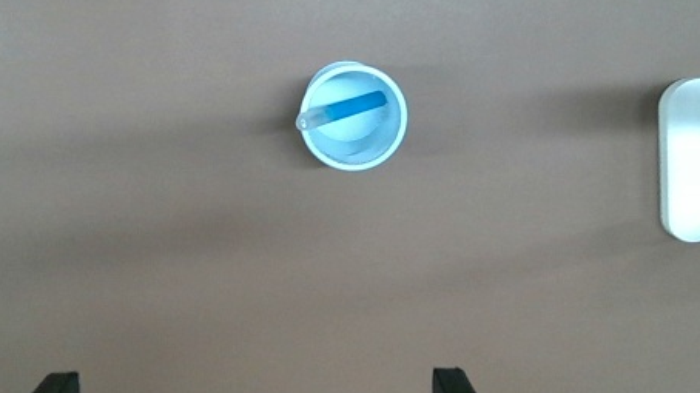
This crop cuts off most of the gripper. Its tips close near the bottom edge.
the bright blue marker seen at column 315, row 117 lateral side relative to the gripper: Right.
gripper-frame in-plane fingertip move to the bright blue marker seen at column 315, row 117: Right by 1 inch and up by 2 inches.
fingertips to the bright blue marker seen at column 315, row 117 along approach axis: 13 inches.
